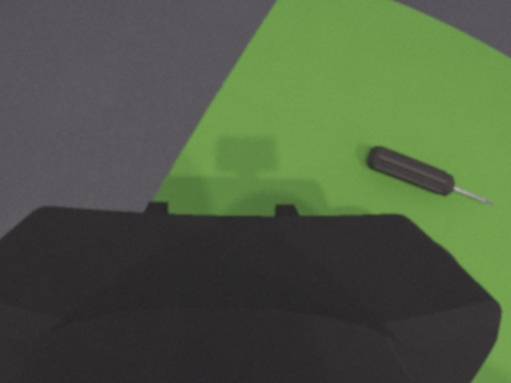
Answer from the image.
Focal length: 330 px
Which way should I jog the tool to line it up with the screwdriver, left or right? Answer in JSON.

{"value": "right"}

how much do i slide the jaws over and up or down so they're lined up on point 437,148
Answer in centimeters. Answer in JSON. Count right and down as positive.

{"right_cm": 18.8, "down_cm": -0.2}

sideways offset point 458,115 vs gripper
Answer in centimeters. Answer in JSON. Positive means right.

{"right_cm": 22.9}

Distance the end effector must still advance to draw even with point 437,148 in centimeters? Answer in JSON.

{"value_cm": 11.1}

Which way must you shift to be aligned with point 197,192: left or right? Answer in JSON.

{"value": "left"}

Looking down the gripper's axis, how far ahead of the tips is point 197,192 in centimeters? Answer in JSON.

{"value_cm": 9.3}

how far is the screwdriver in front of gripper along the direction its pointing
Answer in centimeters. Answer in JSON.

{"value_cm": 7.8}

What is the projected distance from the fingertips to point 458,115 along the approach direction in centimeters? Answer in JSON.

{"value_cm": 13.5}

